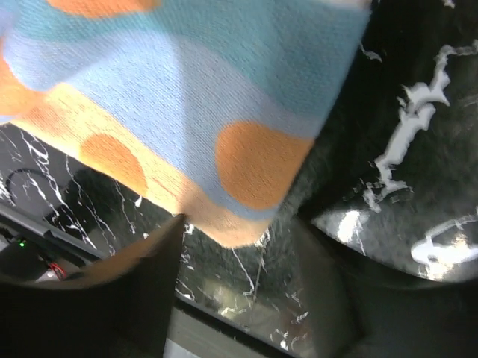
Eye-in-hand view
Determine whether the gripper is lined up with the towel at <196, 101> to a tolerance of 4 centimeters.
No

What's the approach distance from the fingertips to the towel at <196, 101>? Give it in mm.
About 11 millimeters

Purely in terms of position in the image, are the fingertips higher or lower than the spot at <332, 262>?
Higher

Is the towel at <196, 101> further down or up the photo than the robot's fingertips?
Up

